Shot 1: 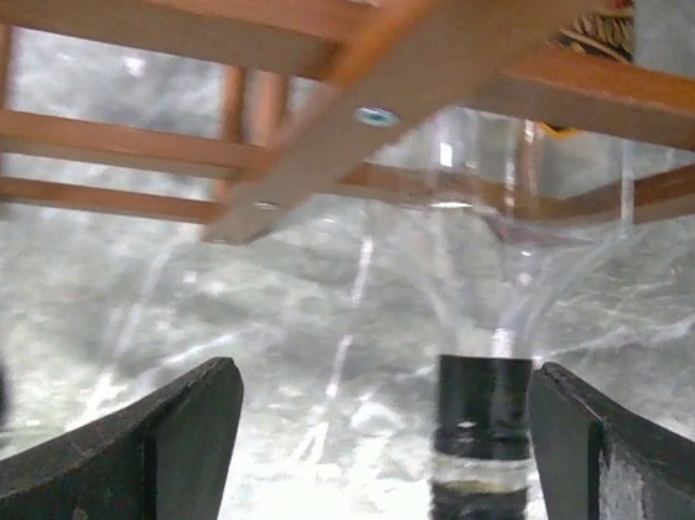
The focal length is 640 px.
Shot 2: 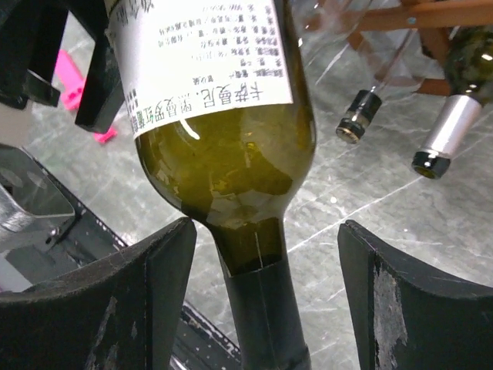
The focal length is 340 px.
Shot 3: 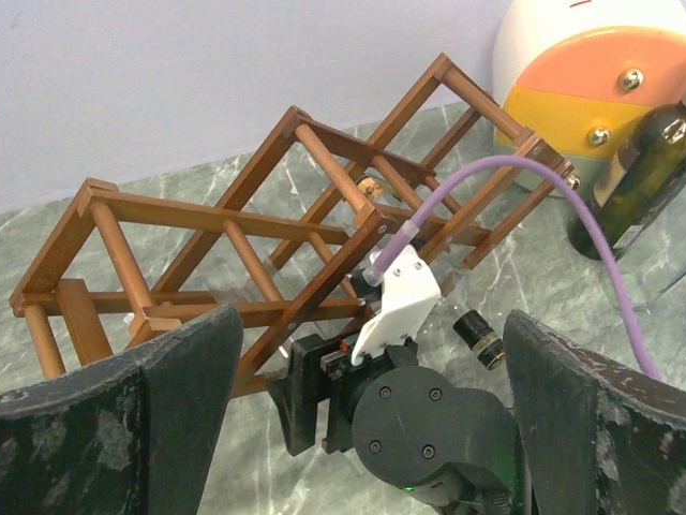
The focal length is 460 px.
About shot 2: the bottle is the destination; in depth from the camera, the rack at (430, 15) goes closer
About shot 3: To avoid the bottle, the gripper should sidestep left.
